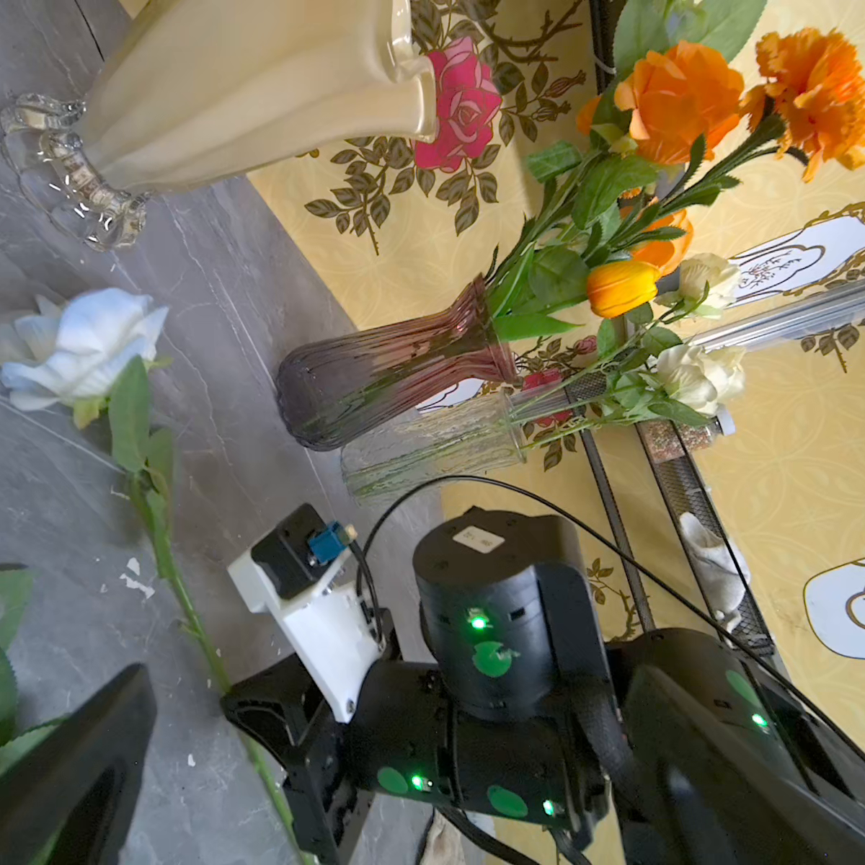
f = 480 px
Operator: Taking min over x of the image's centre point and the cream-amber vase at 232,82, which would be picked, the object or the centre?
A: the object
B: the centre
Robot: A
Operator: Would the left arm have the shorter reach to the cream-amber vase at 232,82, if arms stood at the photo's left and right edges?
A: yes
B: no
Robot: A
